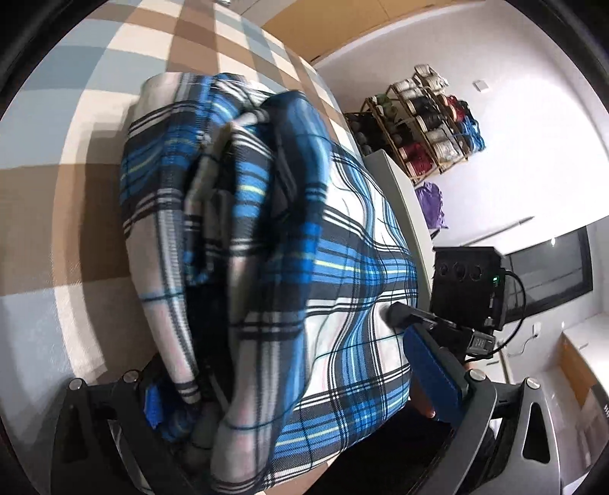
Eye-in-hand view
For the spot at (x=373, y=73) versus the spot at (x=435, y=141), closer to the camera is the spot at (x=435, y=141).
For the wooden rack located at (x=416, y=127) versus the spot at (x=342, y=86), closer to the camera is the wooden rack located at (x=416, y=127).
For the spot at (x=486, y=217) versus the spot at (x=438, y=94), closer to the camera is the spot at (x=438, y=94).
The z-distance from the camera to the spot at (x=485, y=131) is 101.8 centimeters.
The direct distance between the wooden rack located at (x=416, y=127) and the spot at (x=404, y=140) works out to 11.2 centimeters.
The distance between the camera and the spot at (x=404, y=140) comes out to 115.2 centimeters.
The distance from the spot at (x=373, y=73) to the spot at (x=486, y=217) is 142.2 centimeters.
